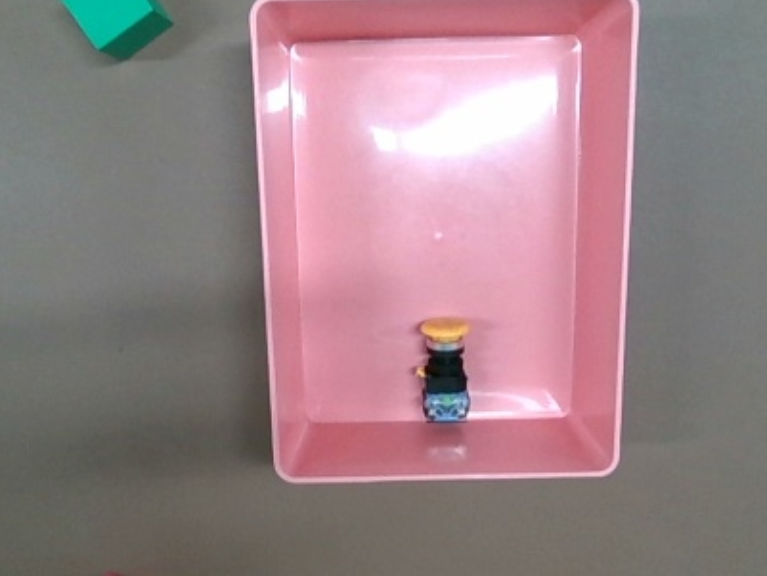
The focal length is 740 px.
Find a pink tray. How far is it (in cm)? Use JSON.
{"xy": [448, 131], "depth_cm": 56.1}
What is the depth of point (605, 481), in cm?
62.1
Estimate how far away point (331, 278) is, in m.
0.59
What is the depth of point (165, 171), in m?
0.57
